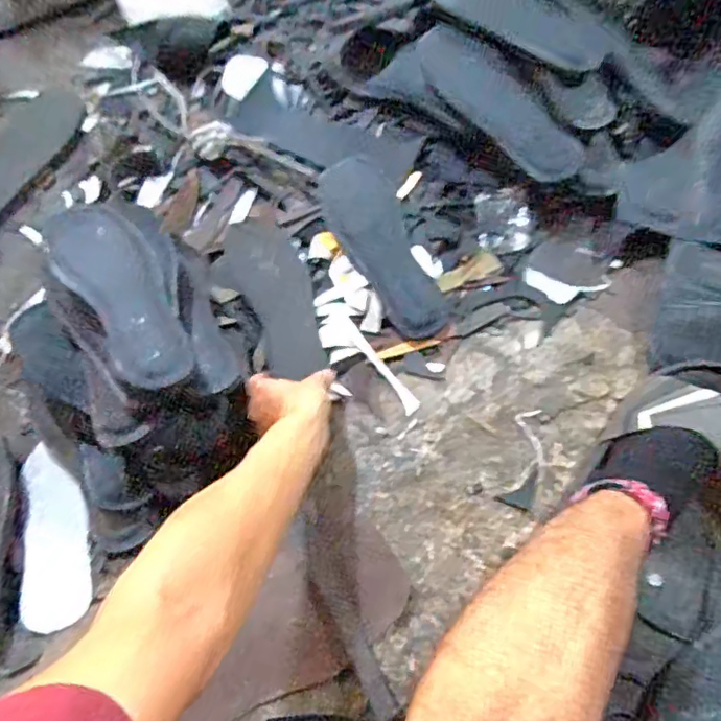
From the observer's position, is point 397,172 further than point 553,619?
Yes

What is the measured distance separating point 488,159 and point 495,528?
17.61 inches

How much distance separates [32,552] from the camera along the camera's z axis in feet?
1.991

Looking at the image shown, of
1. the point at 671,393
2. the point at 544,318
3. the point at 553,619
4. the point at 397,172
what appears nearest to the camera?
the point at 553,619

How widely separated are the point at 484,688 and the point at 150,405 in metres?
0.412

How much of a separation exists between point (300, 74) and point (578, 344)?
0.519 m

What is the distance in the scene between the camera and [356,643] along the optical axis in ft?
1.715

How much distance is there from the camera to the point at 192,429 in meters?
0.598

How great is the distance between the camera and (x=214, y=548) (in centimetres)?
36.6

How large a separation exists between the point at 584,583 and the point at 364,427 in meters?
0.361

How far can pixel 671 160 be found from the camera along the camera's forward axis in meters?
0.713

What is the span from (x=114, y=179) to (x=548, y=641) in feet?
2.517

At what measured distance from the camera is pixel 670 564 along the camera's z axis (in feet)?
1.774

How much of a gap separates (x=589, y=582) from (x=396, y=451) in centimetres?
31.4

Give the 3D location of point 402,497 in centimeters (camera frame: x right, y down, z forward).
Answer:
(4.2, 13.7, 58.8)

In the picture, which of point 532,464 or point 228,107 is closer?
point 532,464

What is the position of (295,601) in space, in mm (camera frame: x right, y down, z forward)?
(-61, 224, 547)

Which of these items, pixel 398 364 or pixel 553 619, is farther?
pixel 398 364

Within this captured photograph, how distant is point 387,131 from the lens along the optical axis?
779 mm

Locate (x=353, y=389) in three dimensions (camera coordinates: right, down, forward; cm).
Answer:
(-0.7, 3.3, 67.9)

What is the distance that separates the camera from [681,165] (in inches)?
27.83

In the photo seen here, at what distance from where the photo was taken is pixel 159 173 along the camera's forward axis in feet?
2.634

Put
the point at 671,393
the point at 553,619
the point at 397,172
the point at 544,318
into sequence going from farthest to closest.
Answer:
the point at 397,172 > the point at 544,318 > the point at 671,393 > the point at 553,619
